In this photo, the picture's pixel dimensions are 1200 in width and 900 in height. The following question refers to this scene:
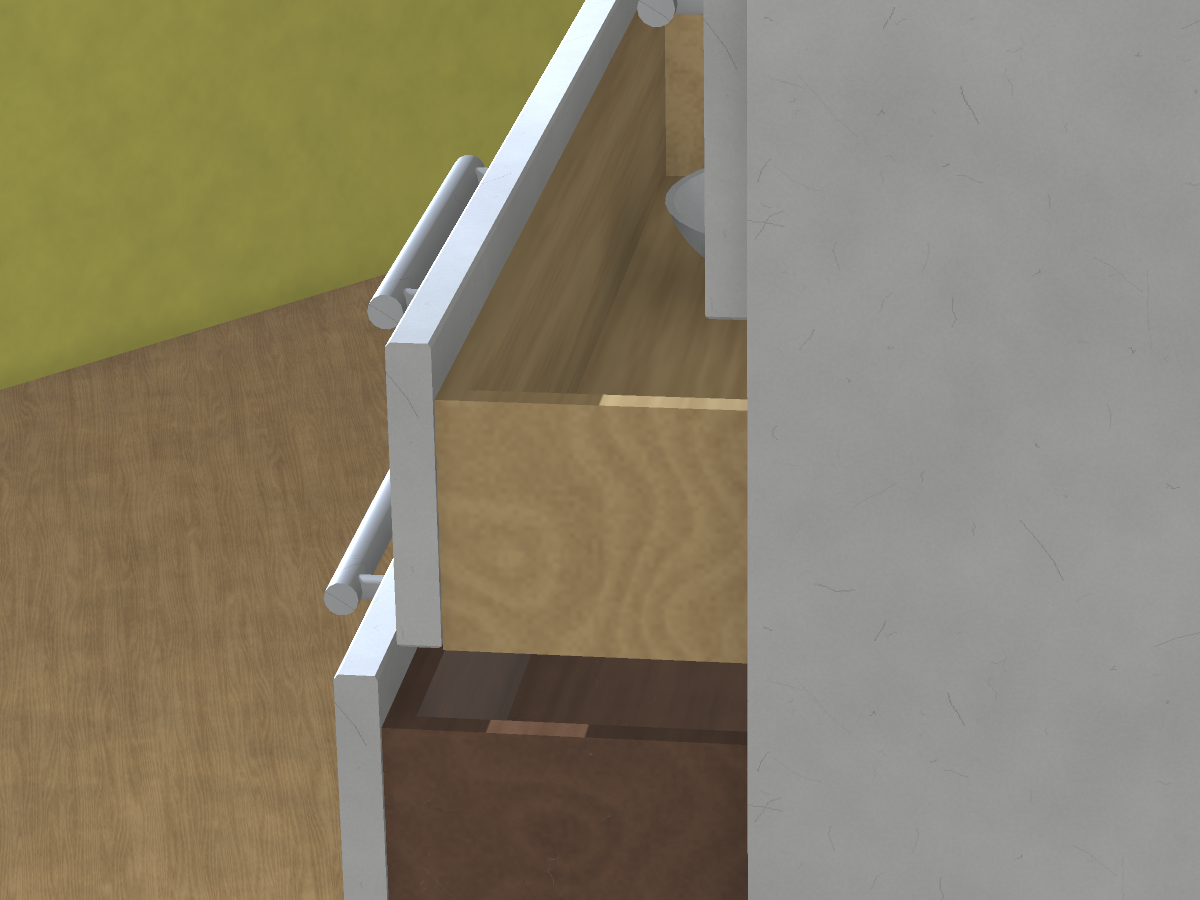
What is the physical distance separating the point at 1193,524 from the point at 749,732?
0.128m

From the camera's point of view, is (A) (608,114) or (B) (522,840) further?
(A) (608,114)

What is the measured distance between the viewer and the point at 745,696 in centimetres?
111.8

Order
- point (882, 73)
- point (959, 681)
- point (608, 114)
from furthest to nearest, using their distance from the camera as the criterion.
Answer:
point (608, 114)
point (959, 681)
point (882, 73)

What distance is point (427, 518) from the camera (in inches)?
36.18

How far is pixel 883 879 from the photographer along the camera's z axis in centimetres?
92.9

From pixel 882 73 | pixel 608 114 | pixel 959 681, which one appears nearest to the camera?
pixel 882 73

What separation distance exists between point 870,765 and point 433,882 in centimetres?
12.9

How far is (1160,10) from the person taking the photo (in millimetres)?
835

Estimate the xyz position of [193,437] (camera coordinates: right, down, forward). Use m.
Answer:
(-0.463, -0.014, 4.024)

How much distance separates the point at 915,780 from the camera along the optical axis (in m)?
0.917

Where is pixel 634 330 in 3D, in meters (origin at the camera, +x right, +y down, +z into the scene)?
(0.011, -0.039, 1.160)

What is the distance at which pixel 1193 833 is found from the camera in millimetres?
911

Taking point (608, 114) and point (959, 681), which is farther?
point (608, 114)

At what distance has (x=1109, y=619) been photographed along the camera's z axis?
893mm

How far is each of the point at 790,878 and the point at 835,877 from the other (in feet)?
0.039

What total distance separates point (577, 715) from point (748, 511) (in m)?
0.226

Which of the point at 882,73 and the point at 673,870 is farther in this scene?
the point at 673,870

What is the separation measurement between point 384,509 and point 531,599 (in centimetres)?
22.7

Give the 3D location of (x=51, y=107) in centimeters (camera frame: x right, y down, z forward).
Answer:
(-64.1, -40.0, 412.7)

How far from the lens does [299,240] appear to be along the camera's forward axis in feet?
14.579

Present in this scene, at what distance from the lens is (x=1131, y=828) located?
2.997ft

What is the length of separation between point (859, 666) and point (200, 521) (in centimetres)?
292.5
